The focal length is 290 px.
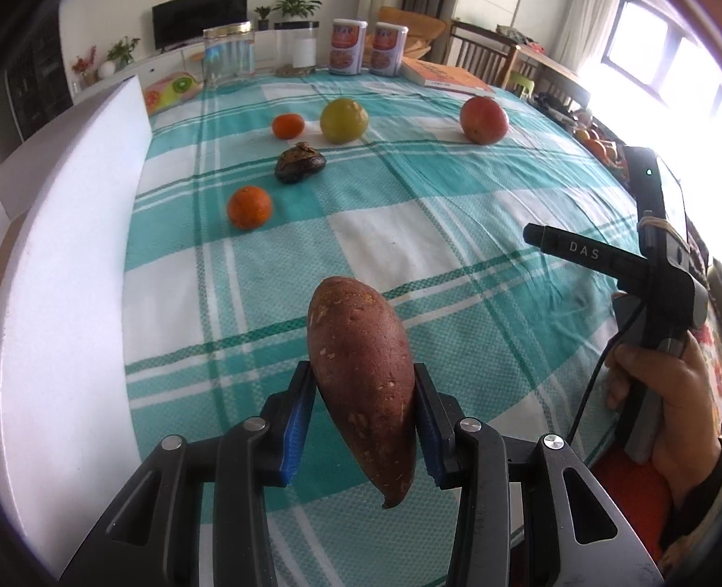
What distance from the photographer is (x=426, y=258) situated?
19.8 cm

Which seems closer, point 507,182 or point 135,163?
point 135,163

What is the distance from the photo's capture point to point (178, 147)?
0.823 ft

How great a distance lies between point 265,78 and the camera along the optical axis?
1.291 ft

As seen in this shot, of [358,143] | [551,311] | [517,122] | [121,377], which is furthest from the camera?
[517,122]

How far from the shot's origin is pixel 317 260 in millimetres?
187

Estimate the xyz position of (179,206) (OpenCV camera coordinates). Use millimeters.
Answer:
(-154, -74, 200)

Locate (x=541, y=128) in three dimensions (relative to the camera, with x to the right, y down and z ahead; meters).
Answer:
(0.397, -0.362, 0.458)

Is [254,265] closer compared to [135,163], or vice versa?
[254,265]

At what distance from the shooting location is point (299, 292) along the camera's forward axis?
0.173 metres

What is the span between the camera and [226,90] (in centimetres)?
35.5

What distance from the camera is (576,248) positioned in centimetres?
14.9

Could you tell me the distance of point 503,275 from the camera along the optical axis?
20.0 cm

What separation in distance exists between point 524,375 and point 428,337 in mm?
71

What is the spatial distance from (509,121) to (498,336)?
0.469m

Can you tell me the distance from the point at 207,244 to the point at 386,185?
15.5 centimetres

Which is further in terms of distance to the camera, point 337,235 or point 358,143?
point 358,143

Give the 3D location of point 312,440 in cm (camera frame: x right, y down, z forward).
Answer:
(-2.4, 7.3, 12.8)

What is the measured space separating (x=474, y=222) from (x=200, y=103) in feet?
1.427

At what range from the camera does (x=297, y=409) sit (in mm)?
84

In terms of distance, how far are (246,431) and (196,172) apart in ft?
0.838

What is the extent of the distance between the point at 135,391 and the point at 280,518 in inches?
4.28

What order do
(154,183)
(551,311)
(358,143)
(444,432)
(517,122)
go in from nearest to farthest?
1. (444,432)
2. (551,311)
3. (154,183)
4. (358,143)
5. (517,122)
